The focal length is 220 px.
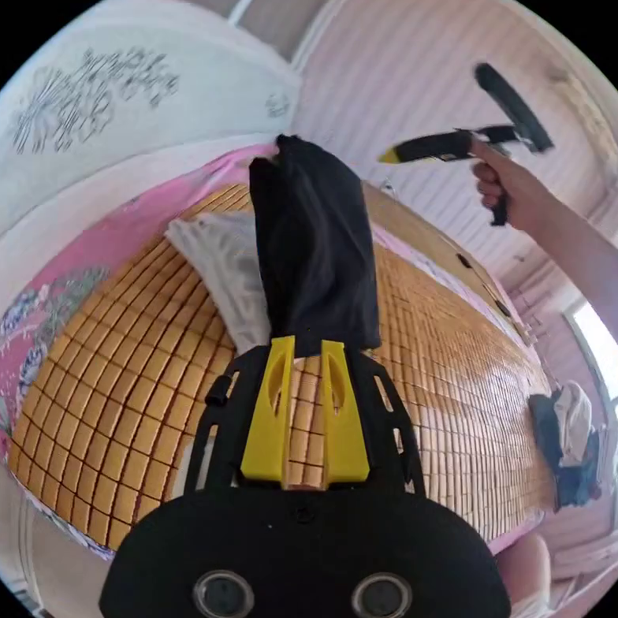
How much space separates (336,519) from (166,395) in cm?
32.3

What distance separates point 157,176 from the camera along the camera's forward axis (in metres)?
0.578

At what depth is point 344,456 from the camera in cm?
6.0

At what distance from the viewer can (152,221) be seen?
485 mm

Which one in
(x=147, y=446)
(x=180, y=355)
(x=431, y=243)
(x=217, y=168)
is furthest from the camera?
(x=431, y=243)

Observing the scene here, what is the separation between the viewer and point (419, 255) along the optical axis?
3.688 ft

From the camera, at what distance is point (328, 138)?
1542 millimetres

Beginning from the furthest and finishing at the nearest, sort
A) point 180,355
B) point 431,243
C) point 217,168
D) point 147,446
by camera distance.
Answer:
point 431,243 → point 217,168 → point 180,355 → point 147,446

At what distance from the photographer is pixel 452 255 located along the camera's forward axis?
1509 millimetres

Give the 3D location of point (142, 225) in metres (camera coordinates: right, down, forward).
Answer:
(-0.426, -0.228, 0.463)

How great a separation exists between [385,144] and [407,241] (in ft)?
3.443

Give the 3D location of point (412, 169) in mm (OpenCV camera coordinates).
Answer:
(889, -1248, 1638)

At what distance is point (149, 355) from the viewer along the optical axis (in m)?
0.293

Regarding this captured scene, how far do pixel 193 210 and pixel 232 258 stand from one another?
0.301 metres

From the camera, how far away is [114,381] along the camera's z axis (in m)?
0.243

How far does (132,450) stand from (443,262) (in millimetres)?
1602

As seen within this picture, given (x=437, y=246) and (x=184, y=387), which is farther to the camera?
(x=437, y=246)

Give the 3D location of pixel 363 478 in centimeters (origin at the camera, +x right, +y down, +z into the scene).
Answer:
(1.7, 5.1, 5.4)

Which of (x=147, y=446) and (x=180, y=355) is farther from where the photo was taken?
(x=180, y=355)

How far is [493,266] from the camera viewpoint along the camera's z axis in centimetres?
204.7

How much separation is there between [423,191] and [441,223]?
381mm

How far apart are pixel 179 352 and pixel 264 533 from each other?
1.135ft

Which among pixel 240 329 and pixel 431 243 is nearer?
pixel 240 329
